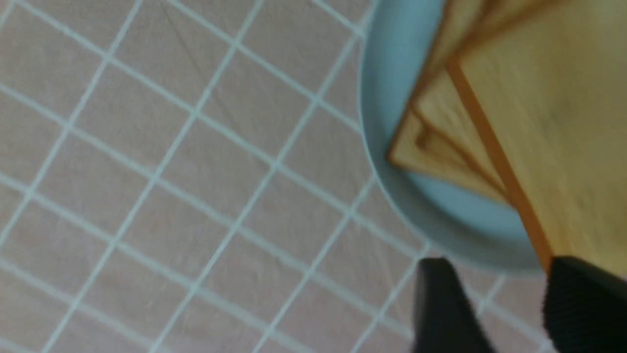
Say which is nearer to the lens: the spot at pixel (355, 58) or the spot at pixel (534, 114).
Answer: The spot at pixel (534, 114)
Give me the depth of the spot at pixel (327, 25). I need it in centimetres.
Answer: 22.4 centimeters
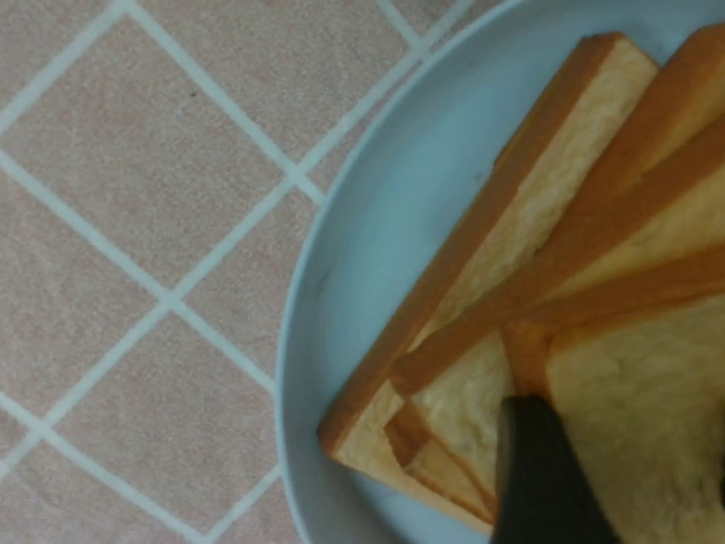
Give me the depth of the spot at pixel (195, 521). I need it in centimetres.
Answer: 16.1 centimeters
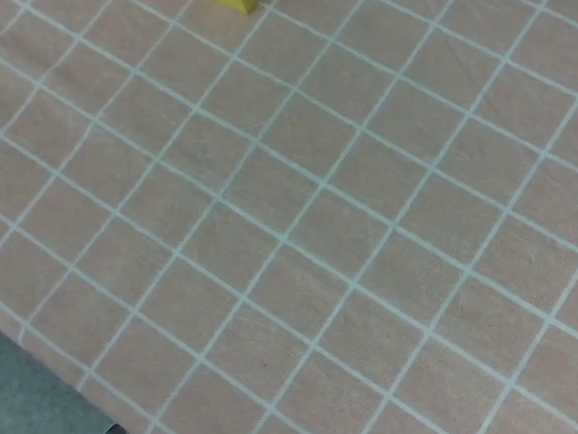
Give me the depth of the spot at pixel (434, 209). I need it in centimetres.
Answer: 43.4 centimeters
